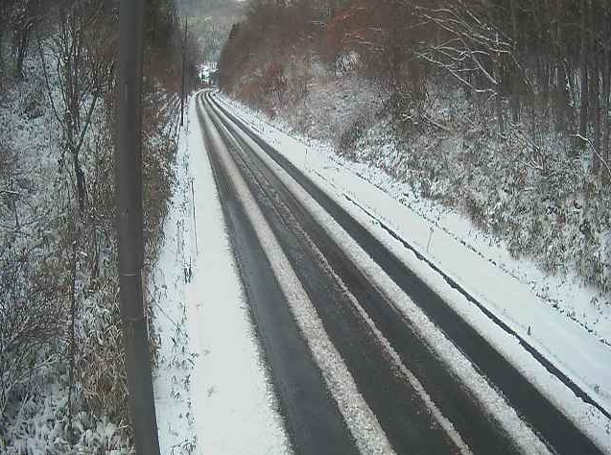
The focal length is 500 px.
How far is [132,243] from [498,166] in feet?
39.8

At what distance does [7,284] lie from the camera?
654 centimetres

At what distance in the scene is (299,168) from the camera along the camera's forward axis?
63.5ft

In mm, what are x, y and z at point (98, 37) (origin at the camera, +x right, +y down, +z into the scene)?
(-3739, -3418, 9070)

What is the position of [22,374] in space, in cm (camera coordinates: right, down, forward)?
(-303, 157, 538)

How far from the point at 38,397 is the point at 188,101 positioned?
61.6 m

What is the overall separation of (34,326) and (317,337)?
3.68 metres

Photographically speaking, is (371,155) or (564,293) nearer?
(564,293)

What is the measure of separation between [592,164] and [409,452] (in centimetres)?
858

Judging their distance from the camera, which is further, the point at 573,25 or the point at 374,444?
the point at 573,25

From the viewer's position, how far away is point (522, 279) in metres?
9.37

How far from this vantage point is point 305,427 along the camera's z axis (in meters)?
5.52

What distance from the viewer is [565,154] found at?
1197 centimetres

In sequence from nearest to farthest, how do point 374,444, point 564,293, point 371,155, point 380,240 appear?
point 374,444, point 564,293, point 380,240, point 371,155

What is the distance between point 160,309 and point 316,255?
142 inches

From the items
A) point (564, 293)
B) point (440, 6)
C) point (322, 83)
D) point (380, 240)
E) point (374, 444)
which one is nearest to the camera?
point (374, 444)

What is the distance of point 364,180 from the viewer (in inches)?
694

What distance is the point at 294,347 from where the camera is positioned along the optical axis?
7.11 metres

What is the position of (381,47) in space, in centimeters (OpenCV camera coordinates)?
(308, -730, 2041)

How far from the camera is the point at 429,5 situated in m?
17.3

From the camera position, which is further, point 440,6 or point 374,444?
point 440,6

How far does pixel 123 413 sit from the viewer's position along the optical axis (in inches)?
210

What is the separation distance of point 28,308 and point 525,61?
44.1 feet
